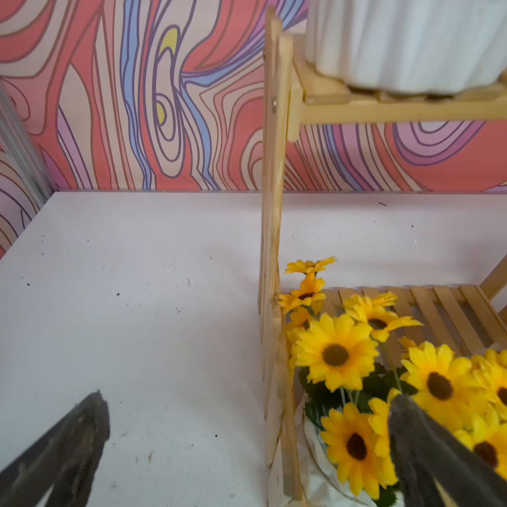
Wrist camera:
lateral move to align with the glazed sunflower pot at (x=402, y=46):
right: 5.9 cm
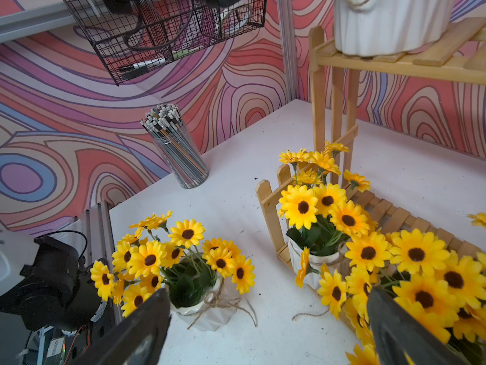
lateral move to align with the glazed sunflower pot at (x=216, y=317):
left: 7.7 cm
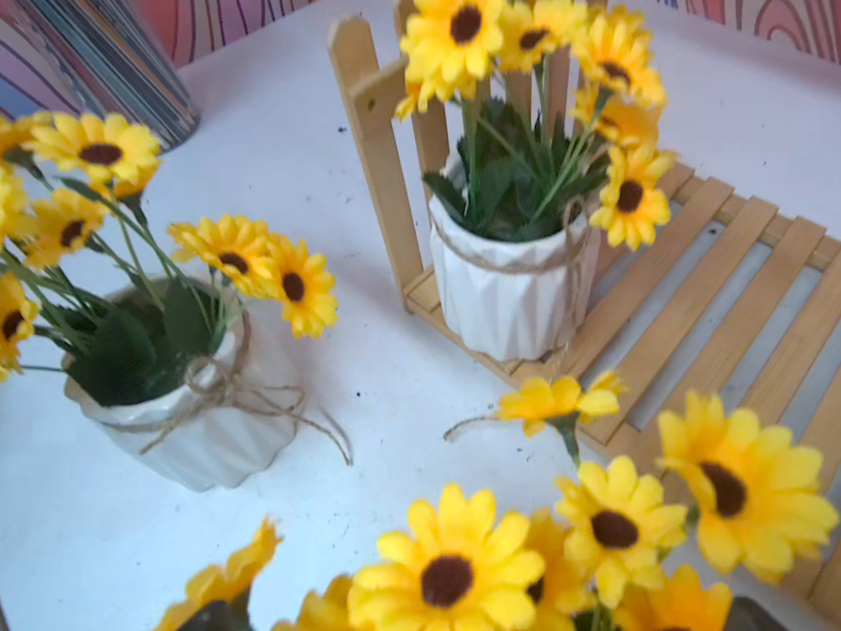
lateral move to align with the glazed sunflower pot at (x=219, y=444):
left: 13.3 cm
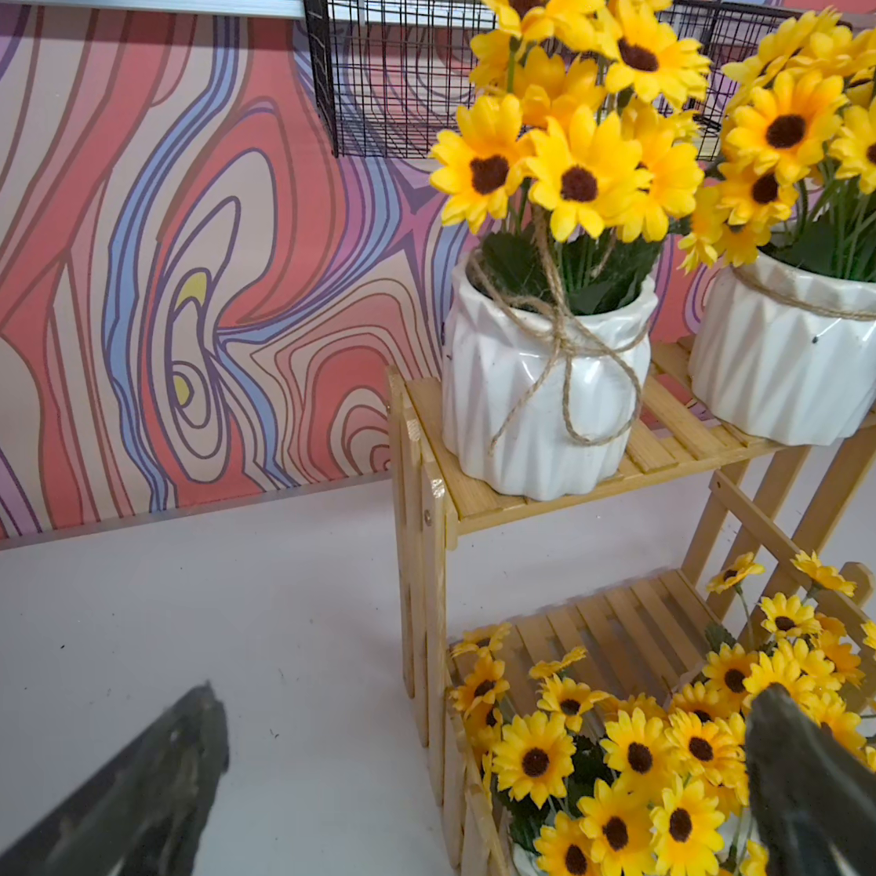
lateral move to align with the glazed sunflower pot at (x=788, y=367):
right: 14.8 cm
